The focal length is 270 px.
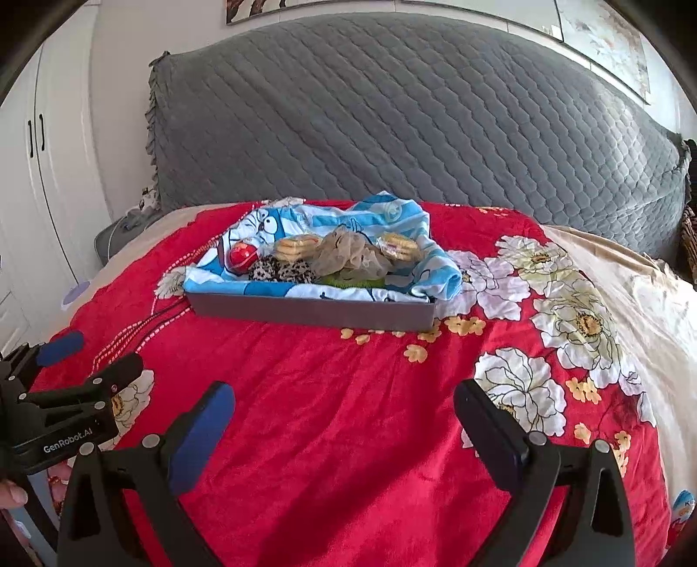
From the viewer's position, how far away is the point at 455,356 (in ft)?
0.723

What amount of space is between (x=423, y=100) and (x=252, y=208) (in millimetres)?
479

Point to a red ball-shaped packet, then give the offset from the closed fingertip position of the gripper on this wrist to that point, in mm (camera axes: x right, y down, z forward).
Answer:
[242,257], offset (-144, -101, 219)

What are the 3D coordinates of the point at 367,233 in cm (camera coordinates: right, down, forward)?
(3.6, -11.5, 42.4)

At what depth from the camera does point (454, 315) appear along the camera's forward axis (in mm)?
263

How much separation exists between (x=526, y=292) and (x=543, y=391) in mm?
153

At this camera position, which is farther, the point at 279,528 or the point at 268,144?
the point at 268,144

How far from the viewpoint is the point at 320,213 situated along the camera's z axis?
43.3 centimetres

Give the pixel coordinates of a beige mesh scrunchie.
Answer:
(349,257)

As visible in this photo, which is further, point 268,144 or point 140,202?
point 140,202

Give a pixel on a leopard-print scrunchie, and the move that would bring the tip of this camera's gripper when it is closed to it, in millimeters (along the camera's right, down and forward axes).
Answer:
(281, 271), offset (-82, -78, 199)

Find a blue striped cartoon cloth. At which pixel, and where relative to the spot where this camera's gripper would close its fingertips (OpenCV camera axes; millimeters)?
(392, 214), offset (71, -175, 262)

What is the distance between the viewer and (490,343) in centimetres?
22.1

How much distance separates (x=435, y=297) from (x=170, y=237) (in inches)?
21.37

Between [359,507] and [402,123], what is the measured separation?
68.6 centimetres

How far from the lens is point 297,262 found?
1.104 feet

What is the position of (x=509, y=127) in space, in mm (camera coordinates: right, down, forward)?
(403, -438, 460)

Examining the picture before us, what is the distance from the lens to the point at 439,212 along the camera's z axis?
1.547 feet

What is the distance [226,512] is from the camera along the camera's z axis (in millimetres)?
133

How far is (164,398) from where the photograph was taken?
21.4cm

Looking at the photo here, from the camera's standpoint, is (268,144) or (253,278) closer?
(253,278)

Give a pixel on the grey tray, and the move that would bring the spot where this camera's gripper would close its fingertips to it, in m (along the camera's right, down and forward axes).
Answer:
(314, 312), offset (-0.033, -0.029, 0.144)
